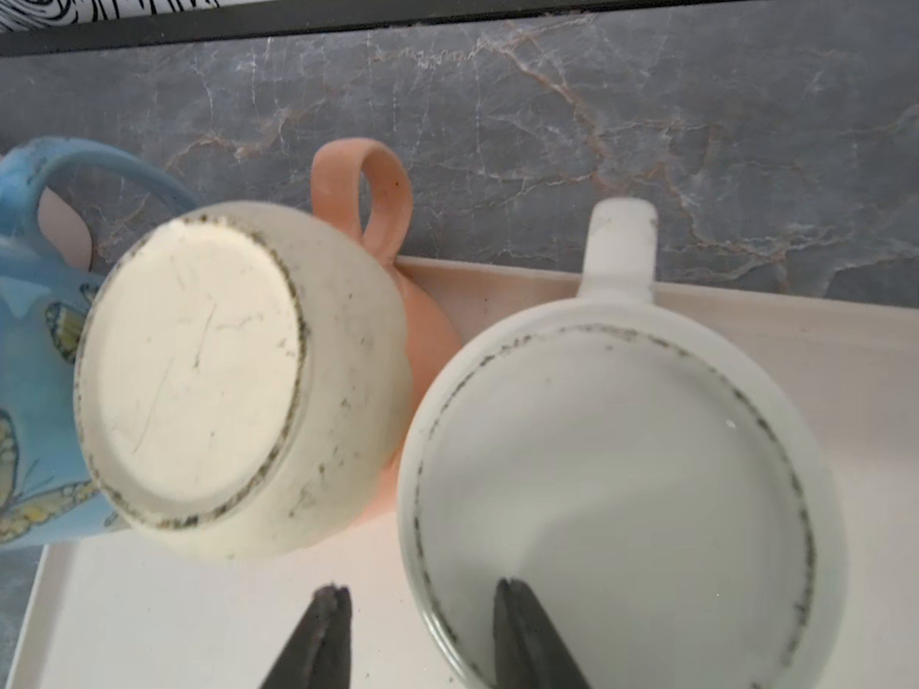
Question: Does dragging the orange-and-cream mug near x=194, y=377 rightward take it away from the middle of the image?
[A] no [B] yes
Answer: A

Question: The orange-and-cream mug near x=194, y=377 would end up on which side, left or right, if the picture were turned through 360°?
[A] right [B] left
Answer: B

